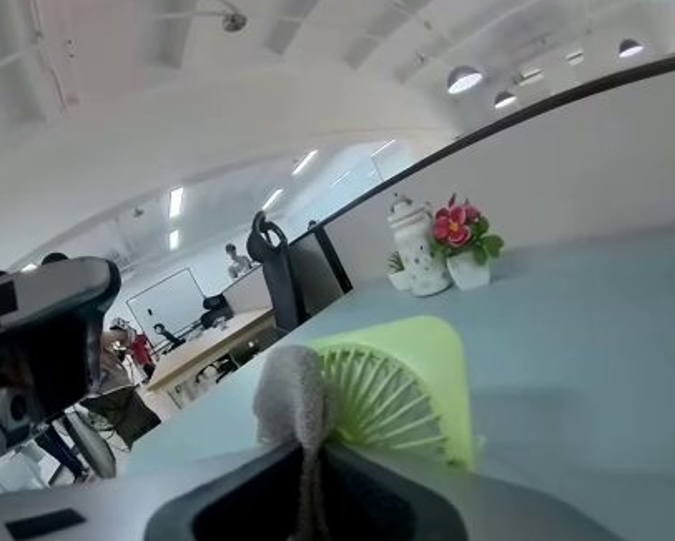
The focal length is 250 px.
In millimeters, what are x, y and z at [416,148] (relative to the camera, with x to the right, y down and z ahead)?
(1521, -2359, 4662)

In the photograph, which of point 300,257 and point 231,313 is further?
point 231,313

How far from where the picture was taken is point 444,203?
55.4 cm

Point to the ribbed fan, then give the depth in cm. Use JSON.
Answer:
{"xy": [416, 387], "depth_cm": 9.7}

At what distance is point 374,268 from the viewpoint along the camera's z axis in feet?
2.591

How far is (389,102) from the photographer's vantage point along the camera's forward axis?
433.4 cm

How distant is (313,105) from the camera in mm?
3260

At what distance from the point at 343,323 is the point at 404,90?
5.757 m

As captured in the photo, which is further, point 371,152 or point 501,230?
point 371,152

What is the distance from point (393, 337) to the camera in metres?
0.113

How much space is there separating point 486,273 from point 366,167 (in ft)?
18.342

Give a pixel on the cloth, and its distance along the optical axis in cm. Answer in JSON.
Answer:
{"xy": [295, 397], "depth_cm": 10.2}

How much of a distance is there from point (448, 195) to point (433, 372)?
21.04 inches

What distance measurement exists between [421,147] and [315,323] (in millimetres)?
5125

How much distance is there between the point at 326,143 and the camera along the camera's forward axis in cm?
330.3

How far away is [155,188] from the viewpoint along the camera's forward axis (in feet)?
6.538

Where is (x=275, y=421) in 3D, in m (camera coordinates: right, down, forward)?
(-0.029, 0.072, 0.103)

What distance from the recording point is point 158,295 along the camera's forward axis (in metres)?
3.367

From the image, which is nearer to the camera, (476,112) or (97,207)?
(97,207)
